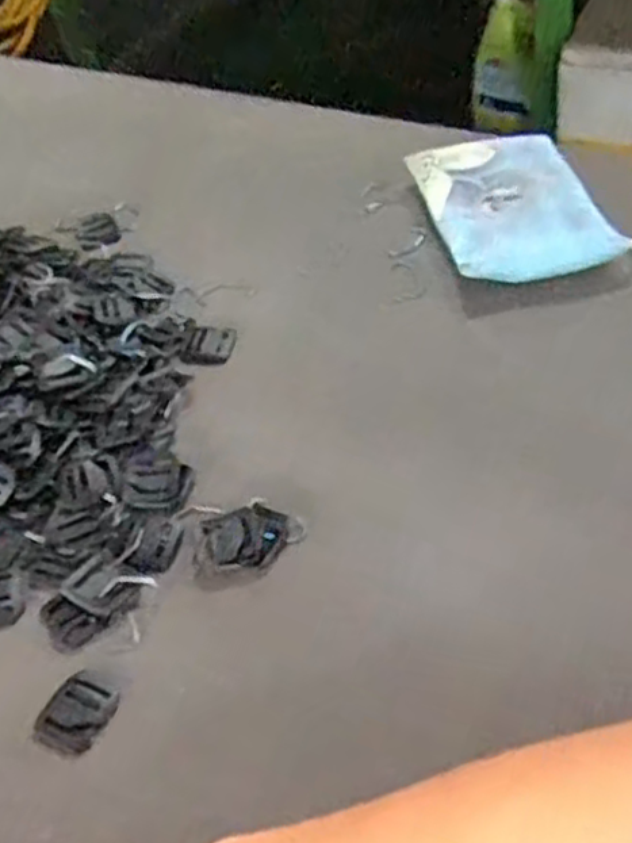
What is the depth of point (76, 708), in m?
0.434
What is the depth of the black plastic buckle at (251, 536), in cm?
49.6
